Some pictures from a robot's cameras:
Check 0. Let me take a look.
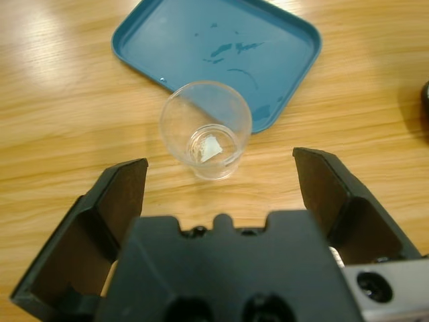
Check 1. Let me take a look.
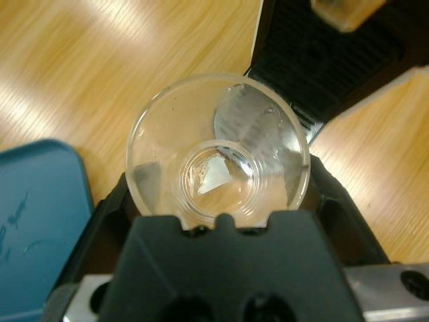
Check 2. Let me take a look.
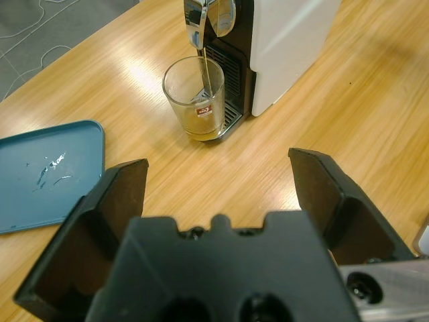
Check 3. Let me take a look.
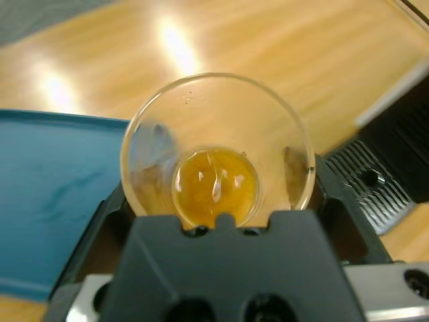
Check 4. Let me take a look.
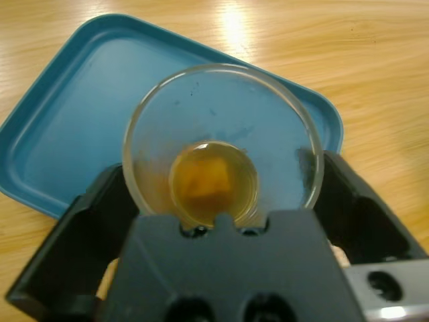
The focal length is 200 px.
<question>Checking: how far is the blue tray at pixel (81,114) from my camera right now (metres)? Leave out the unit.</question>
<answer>0.157</answer>
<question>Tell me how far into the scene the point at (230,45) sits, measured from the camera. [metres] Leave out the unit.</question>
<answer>0.189</answer>
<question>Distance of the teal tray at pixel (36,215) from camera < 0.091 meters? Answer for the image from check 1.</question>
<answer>no</answer>
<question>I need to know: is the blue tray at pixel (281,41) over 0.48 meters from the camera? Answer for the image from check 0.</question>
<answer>no</answer>
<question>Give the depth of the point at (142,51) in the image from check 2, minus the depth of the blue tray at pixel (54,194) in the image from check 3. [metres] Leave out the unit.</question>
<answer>0.219</answer>
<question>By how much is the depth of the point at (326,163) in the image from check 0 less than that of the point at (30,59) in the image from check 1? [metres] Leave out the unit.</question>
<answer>0.120</answer>
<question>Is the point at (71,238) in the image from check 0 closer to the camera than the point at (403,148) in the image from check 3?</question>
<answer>yes</answer>
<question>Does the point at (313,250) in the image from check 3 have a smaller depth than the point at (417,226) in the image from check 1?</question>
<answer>yes</answer>
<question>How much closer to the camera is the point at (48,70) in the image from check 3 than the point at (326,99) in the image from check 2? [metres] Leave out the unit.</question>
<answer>0.108</answer>
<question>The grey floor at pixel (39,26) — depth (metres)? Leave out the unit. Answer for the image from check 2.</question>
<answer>1.702</answer>
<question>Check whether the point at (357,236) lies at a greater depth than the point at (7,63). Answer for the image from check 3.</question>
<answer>no</answer>
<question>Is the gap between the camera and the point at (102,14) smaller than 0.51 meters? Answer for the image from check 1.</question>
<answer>yes</answer>
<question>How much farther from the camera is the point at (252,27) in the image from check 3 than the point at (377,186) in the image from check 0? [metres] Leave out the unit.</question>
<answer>0.048</answer>
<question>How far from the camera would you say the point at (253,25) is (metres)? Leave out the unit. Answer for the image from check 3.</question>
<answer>0.269</answer>
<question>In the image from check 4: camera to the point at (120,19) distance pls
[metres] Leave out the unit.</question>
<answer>0.169</answer>
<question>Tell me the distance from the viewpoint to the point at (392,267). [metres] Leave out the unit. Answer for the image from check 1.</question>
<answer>0.048</answer>
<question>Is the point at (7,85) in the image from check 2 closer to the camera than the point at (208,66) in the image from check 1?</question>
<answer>no</answer>
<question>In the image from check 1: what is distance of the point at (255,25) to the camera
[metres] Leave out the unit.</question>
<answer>0.210</answer>
